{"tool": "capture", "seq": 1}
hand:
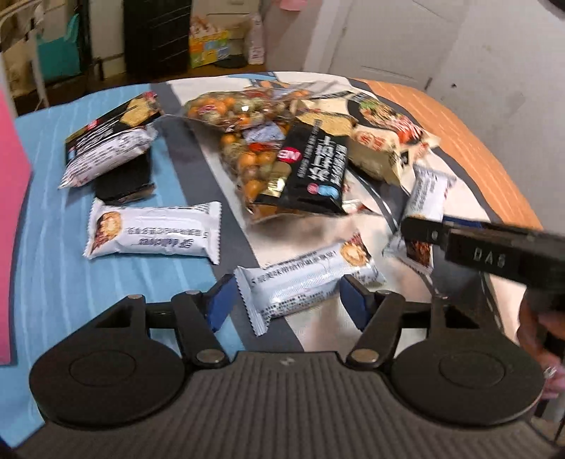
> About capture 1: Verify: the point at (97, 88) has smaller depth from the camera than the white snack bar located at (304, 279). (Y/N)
N
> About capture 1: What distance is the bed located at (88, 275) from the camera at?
0.145 m
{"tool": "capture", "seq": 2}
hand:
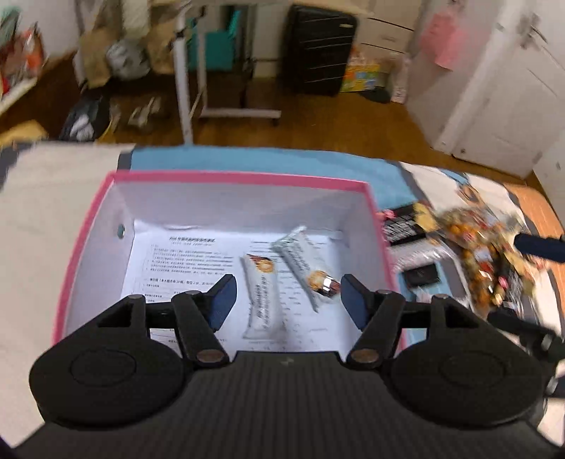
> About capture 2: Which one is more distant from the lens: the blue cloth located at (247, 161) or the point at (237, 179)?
the blue cloth located at (247, 161)
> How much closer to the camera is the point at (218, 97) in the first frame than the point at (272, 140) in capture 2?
0.873 m
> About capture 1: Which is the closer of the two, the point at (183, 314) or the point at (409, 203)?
the point at (183, 314)
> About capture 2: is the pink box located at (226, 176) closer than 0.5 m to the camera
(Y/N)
Y
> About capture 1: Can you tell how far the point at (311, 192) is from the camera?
0.169 m
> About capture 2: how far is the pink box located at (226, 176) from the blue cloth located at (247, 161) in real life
0.166 m
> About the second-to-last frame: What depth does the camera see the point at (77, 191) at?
0.186 m
